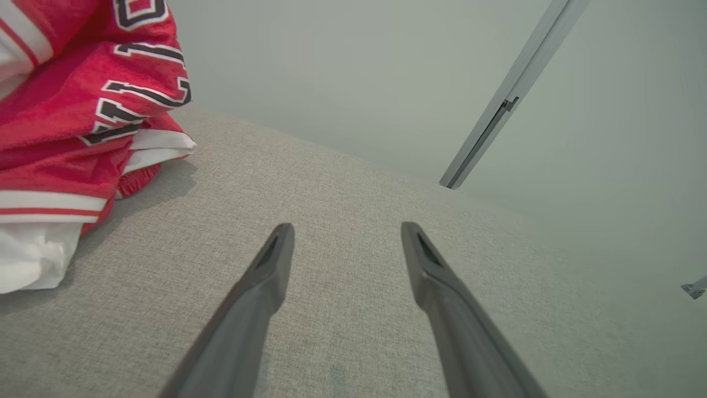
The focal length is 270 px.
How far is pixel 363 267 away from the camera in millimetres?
231

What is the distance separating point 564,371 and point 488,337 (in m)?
0.238

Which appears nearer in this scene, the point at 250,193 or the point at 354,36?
the point at 250,193

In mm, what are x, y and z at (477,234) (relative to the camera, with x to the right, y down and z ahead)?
(155, 53, 330)

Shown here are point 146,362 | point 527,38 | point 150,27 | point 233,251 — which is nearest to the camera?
point 146,362

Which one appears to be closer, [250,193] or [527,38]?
[250,193]

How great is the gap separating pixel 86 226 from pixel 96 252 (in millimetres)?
18

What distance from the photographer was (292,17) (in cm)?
51.3

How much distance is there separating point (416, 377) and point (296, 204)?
0.174 m

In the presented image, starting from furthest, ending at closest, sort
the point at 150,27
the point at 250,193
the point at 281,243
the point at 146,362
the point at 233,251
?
the point at 250,193
the point at 233,251
the point at 150,27
the point at 146,362
the point at 281,243

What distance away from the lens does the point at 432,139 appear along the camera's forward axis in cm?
64.7

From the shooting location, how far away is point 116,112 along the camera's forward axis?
6.14 inches

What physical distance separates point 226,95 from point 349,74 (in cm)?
27.9

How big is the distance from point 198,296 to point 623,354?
1.291ft

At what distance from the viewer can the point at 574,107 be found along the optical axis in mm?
588

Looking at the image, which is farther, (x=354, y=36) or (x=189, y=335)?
(x=354, y=36)

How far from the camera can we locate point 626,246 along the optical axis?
79.6cm

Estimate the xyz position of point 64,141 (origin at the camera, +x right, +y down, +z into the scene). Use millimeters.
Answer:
(-161, -28, 146)

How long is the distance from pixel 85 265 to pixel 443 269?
0.214 m

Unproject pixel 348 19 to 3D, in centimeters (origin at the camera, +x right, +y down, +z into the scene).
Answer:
(-0.3, -32.6, 51.1)

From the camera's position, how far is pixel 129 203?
210 millimetres

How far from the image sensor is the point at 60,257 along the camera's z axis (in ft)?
0.484

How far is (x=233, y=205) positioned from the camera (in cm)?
24.3
